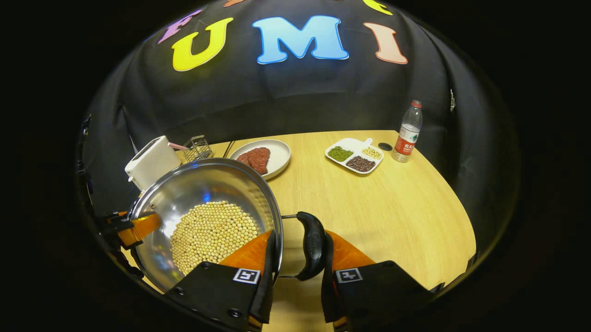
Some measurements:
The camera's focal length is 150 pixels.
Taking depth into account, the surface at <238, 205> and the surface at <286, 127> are four hundred seventy-nine millimetres apart.
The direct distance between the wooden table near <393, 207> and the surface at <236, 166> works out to three hundred thirty-two millimetres.
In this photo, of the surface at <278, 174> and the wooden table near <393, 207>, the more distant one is the surface at <278, 174>.
